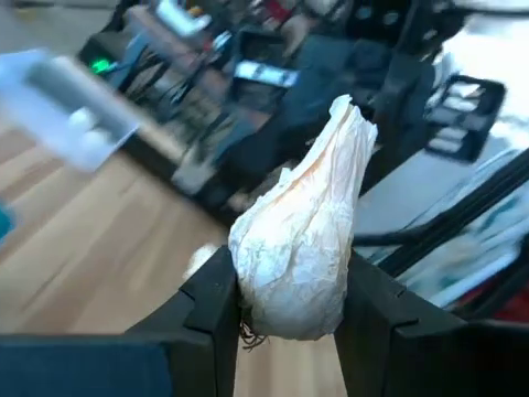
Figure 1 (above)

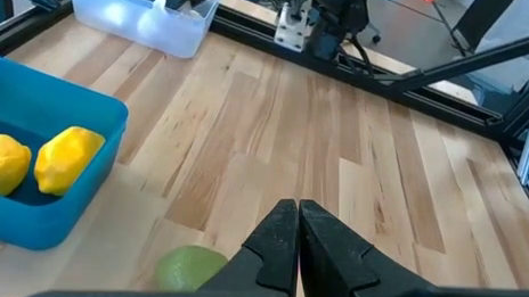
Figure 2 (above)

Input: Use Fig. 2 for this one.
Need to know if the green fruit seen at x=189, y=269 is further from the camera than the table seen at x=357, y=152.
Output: no
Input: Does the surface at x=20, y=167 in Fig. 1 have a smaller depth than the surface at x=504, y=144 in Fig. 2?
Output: yes
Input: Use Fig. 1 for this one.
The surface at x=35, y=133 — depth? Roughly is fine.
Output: roughly 48 centimeters
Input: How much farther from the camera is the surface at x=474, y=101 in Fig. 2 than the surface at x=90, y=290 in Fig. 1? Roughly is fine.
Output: 33 centimeters
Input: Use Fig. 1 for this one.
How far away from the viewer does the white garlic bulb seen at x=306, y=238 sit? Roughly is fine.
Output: roughly 9 centimeters
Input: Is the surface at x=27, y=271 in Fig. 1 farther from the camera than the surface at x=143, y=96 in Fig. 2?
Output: no
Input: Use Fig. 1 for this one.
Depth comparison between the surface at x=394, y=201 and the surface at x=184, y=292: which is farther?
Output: the surface at x=394, y=201
